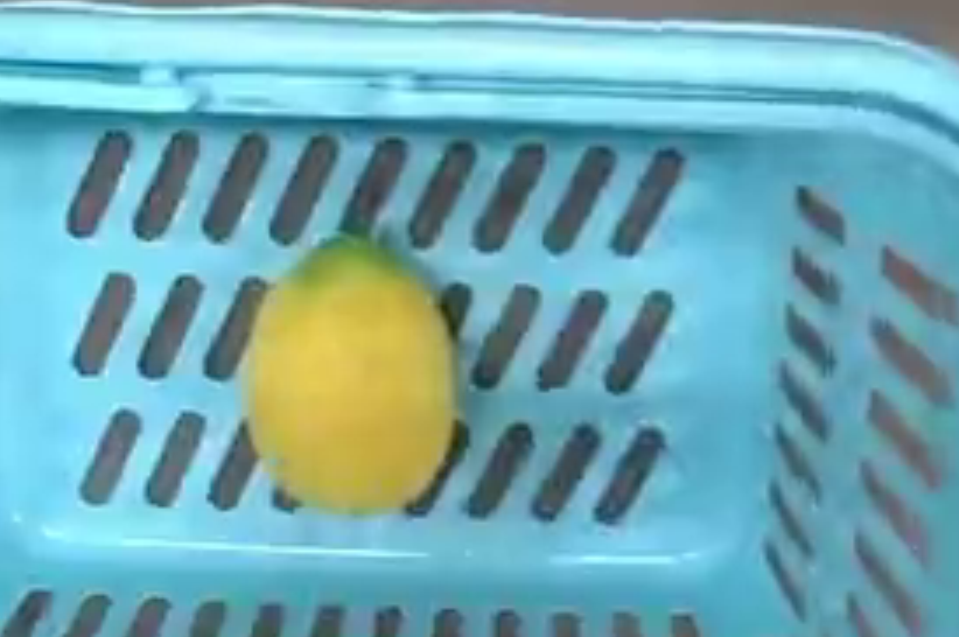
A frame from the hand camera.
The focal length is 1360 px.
How wide is the yellow fruit, so I know how far to open the claw, in inches? Round it. Return JSON. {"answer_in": 3}
Do you think the blue basket or the yellow fruit is closer to the camera? Return JSON. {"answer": "blue basket"}
